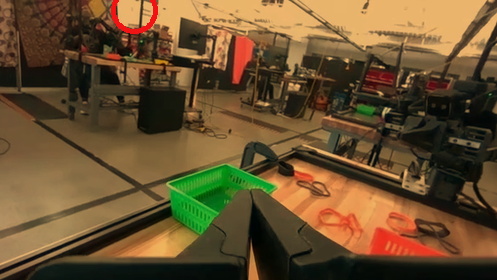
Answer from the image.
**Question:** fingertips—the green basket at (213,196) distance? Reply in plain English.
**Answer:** Roughly 15.2 inches.

